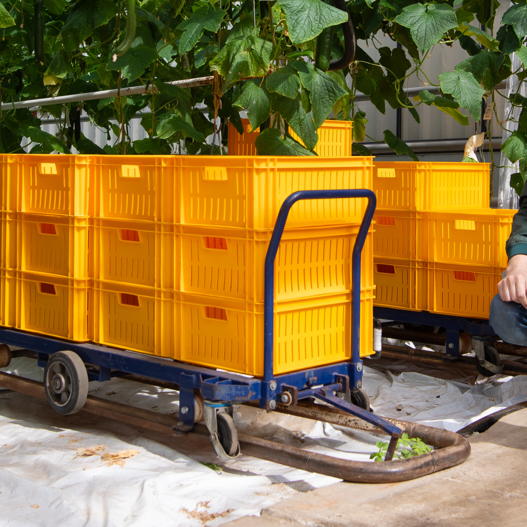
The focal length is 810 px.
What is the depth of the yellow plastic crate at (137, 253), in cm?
260.7
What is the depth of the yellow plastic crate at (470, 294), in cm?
329.3
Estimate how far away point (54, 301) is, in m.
2.807
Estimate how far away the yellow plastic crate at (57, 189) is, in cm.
278.7
